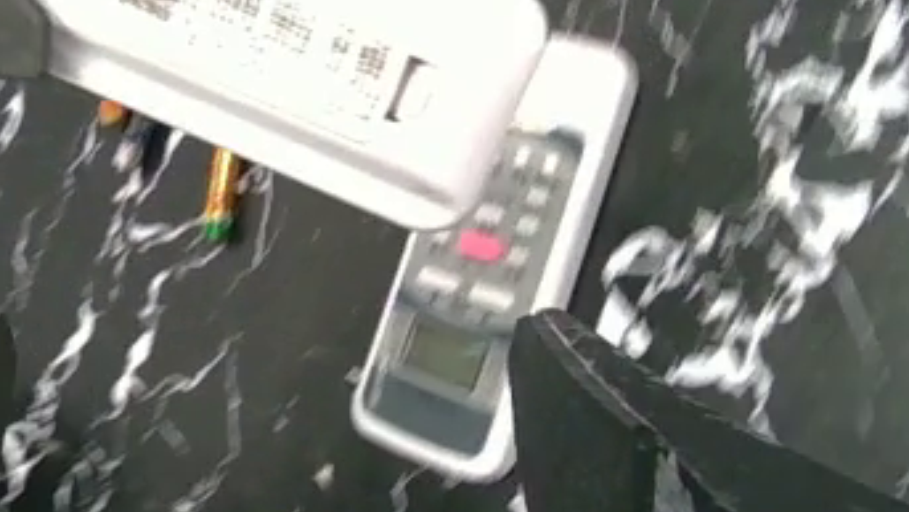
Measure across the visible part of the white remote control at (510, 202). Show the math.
Physical size ≈ 13.6 cm
Endpoints: (421, 463), (568, 37)
Apparent size = √((568 − 421)² + (463 − 37)²) = 451 px
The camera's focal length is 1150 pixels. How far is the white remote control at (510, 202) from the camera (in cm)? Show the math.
Distance from the camera = focal length × physical size / apparent size = 1150 × 13.6 / 451 = 34.7 cm
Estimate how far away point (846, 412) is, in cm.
29.5
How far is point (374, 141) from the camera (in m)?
0.204
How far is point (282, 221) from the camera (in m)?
0.415
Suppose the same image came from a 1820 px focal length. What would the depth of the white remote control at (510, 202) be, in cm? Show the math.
Distance from the camera = focal length × physical size / apparent size = 1820 × 13.6 / 451 = 54.9 cm
